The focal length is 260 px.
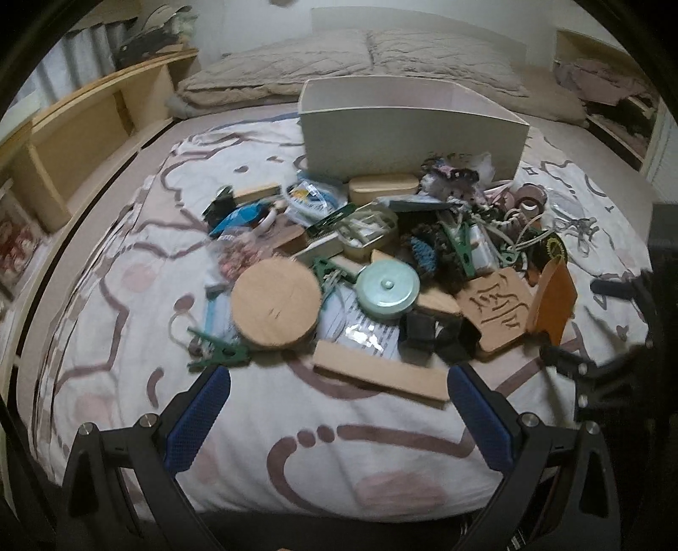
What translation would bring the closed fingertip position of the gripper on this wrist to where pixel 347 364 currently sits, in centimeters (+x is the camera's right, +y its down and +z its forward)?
(0.8, 1.4, 3.8)

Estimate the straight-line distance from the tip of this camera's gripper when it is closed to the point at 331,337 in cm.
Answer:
5.8

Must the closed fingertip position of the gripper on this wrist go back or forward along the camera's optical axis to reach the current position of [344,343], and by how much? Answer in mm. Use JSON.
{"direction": "forward", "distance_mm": 54}

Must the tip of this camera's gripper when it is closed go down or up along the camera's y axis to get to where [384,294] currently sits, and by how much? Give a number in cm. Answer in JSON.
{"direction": "up", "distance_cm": 3.2}

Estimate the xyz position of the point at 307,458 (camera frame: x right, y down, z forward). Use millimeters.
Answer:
(-19, 107, 139)

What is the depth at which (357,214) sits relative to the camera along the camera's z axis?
24.6 centimetres

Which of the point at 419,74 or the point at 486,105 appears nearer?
the point at 486,105

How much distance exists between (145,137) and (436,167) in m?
0.97

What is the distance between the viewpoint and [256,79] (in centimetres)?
64.1

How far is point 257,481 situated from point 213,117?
95.1 cm

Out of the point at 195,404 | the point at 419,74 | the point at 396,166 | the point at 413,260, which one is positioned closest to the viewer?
the point at 195,404

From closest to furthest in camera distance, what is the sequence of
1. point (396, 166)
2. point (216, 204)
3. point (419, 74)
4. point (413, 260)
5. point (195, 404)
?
point (195, 404) < point (413, 260) < point (216, 204) < point (396, 166) < point (419, 74)

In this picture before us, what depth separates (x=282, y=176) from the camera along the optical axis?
35.6 centimetres

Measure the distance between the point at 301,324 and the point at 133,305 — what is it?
187mm

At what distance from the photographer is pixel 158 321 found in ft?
0.64

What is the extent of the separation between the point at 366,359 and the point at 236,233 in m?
0.15

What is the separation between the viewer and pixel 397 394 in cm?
15.9

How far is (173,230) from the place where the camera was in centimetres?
28.2

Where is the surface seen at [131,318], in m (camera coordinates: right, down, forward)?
(-0.203, 0.027, 0.197)

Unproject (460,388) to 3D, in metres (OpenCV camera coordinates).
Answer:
(0.051, 0.041, 0.093)

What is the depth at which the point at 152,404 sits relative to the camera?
0.15m

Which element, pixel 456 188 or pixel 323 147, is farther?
pixel 323 147

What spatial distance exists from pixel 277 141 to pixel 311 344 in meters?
0.43

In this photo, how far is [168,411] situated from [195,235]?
26.2 centimetres

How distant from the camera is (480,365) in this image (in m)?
0.17

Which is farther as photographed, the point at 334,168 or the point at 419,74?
the point at 419,74

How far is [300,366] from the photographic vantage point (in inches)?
6.98
